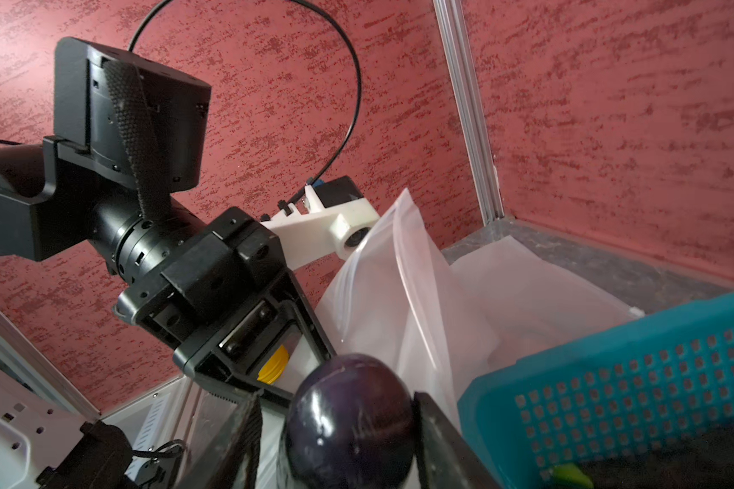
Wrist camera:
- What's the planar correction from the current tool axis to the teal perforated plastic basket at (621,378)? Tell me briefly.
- Go 21.5 centimetres right and 9.1 centimetres down.
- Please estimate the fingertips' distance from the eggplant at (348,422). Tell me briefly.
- 2.3 centimetres from the fingertips.
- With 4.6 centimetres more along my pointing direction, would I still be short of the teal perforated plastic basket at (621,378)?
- yes
